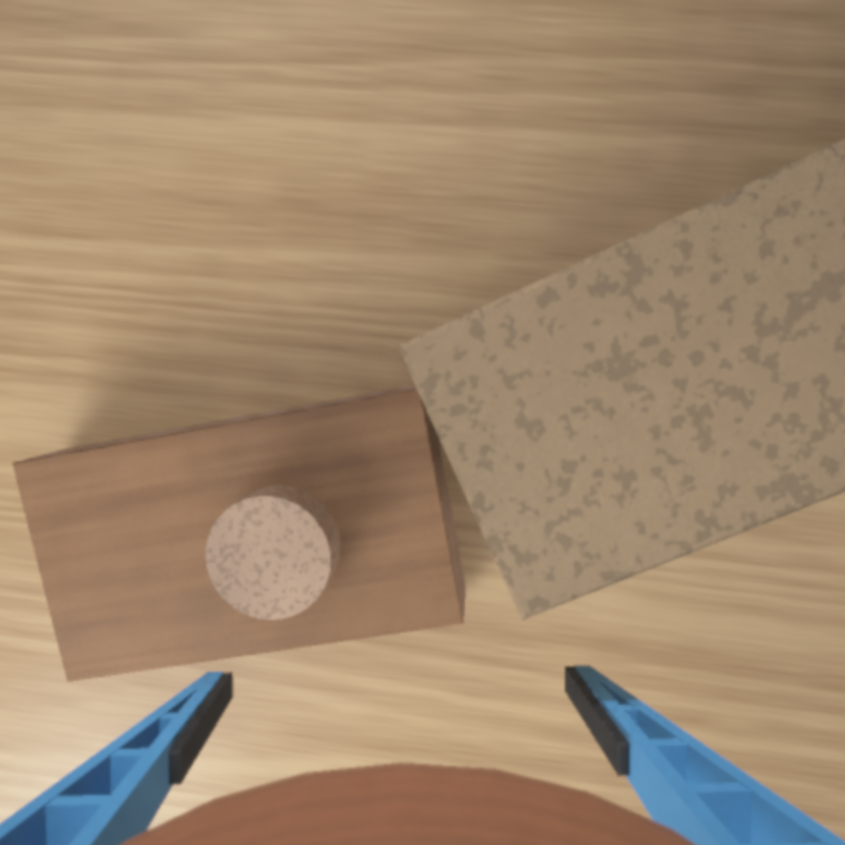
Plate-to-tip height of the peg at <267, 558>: 0.015 meters
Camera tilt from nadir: 8 degrees
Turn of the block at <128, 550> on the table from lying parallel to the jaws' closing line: 10 degrees
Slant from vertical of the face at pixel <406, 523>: 90 degrees
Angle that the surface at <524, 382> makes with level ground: 0 degrees
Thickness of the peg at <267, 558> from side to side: 0.036 meters
